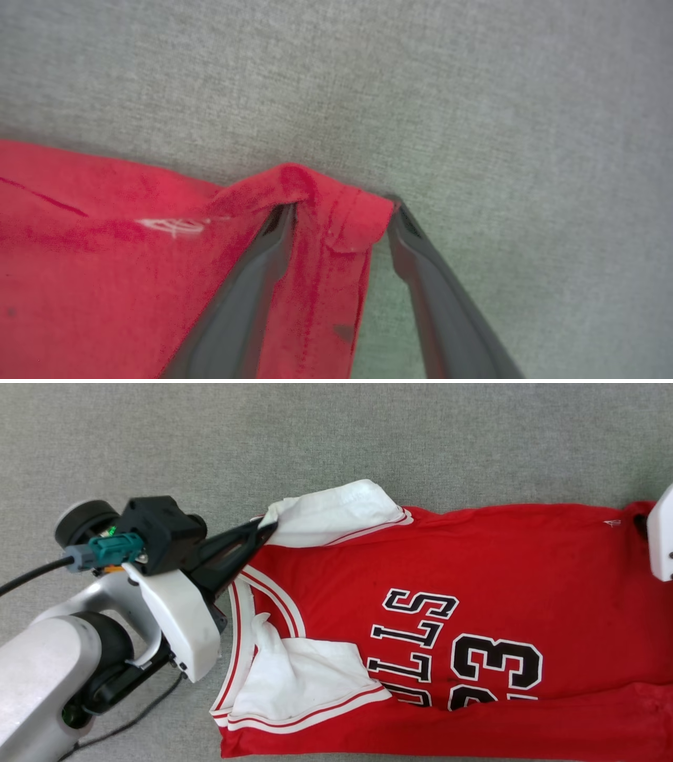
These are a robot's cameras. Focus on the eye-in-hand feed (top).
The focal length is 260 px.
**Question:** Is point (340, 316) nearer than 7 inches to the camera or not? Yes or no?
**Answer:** Yes

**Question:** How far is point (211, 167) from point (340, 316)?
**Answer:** Around 2.6 inches

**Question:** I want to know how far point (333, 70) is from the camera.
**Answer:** Around 3.2 inches

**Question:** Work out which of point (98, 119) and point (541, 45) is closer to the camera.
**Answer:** Point (98, 119)

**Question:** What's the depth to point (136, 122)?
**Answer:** Around 2.9 inches

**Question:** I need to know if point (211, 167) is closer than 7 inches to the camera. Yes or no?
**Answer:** Yes

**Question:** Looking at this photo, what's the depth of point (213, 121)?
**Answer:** Around 3.1 inches

